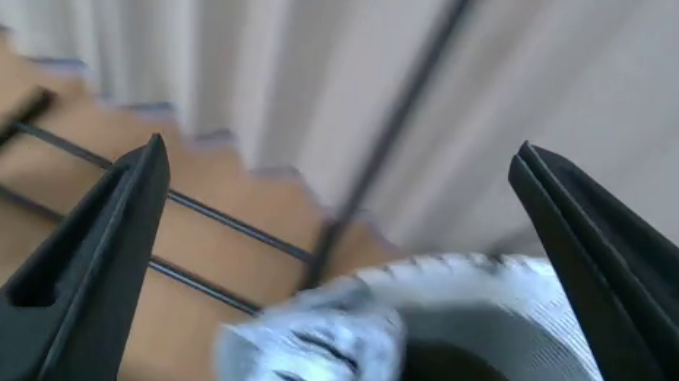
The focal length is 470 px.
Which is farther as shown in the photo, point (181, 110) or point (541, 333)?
point (181, 110)

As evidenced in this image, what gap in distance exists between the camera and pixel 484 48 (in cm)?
81.5

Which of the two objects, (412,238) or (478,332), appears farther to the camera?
(412,238)

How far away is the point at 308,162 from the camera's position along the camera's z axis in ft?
3.63

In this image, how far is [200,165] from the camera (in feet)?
3.39

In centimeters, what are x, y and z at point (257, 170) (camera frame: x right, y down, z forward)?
(-18.5, -4.6, 107.1)

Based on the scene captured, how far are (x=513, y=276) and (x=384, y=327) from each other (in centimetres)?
23.7

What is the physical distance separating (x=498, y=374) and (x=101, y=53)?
3.391 ft

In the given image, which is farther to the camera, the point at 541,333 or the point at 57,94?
the point at 57,94

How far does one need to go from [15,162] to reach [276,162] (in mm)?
539

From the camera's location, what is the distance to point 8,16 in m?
0.96

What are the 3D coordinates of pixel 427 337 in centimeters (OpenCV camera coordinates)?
(14.4, 24.6, 81.5)

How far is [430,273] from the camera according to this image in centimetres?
59.2

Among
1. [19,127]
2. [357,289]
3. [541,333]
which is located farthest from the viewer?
[19,127]

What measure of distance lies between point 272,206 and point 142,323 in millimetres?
350

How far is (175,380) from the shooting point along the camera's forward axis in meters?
0.81

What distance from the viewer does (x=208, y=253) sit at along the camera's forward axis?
0.94m

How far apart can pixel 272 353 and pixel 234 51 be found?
63.6 cm

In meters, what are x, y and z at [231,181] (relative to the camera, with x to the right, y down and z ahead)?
(-0.237, -0.019, 1.037)

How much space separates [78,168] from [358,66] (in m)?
0.60

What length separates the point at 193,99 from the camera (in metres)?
1.00

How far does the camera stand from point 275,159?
110.0cm

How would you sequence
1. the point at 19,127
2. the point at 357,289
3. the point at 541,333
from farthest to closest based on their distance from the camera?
the point at 19,127 > the point at 541,333 > the point at 357,289
